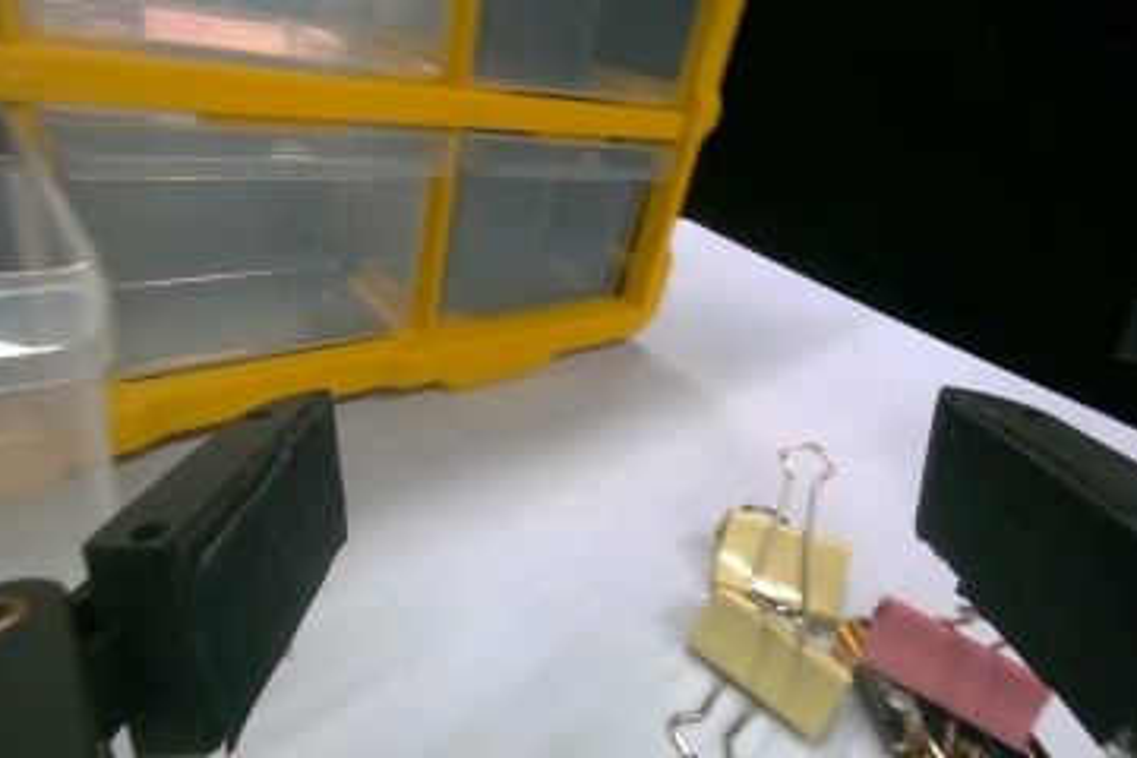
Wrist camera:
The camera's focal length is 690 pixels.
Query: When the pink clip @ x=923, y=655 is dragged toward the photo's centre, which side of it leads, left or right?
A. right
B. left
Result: B
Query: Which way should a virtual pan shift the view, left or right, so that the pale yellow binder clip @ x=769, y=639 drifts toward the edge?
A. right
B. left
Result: B
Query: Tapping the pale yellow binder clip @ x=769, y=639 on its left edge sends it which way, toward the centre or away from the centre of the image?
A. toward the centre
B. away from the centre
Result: B
